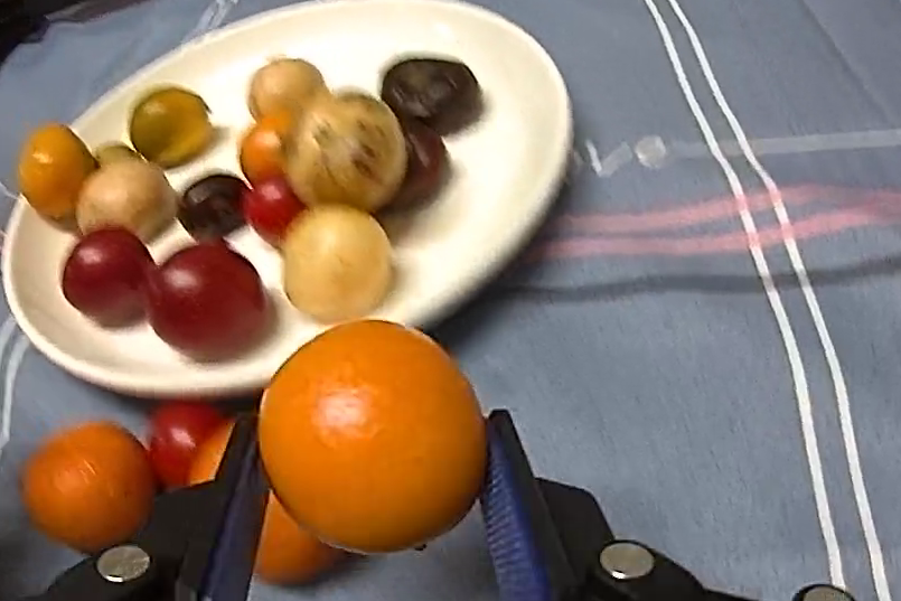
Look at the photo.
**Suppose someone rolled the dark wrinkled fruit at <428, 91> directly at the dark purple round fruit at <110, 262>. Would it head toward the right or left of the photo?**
left

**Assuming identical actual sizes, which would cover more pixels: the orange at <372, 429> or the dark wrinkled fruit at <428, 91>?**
the orange

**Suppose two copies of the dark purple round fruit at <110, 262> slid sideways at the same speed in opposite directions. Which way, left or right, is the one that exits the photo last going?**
right

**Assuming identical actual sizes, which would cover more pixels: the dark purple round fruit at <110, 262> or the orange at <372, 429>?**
the orange

